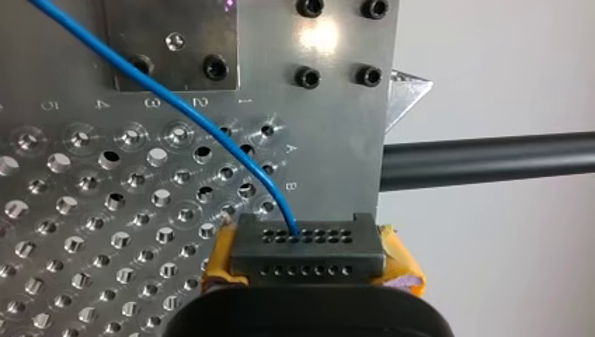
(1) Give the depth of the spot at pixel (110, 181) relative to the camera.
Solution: approximately 7.5 in
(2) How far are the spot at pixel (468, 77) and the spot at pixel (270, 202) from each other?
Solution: approximately 6.2 in
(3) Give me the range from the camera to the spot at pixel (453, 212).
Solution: approximately 12.3 in
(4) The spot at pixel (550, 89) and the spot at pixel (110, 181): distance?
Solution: approximately 11.3 in
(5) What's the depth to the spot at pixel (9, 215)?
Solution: approximately 7.2 in
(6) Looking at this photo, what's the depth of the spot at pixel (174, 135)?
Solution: approximately 7.4 in
